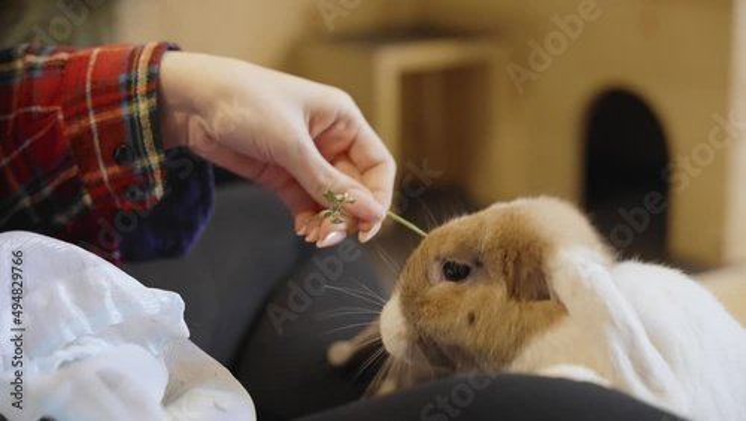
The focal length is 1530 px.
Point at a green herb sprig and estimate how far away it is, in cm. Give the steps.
Pixel: (346, 200)
Edge pixels: (324, 197), (425, 233)
Size in pixels = √((425 − 324)² + (233 − 197)²) = 107 px
Real size ≈ 7.0 cm
Distance from the camera = focal length × real size ÷ size in pixels = 1530 × 7.0 ÷ 107 = 100.1 cm
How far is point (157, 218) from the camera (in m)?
1.127
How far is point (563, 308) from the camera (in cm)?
87.4
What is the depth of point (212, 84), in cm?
101.8
